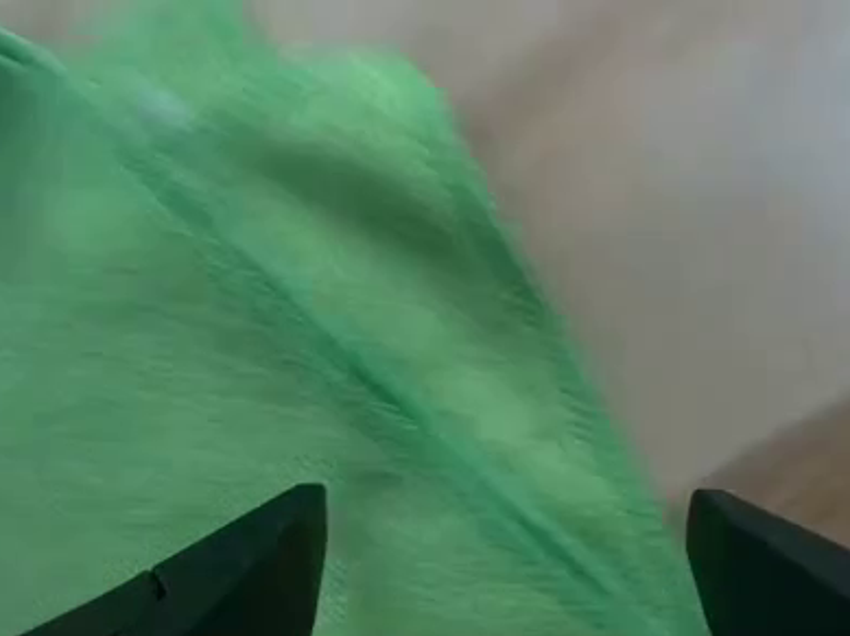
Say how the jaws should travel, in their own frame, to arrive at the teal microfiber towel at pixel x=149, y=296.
68mm left / 29mm up / 34mm forward
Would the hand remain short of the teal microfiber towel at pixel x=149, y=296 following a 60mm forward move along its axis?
nope
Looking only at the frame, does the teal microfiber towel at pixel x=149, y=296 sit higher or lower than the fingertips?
higher
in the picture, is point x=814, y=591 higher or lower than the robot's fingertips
lower
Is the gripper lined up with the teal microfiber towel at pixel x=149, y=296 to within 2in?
nope
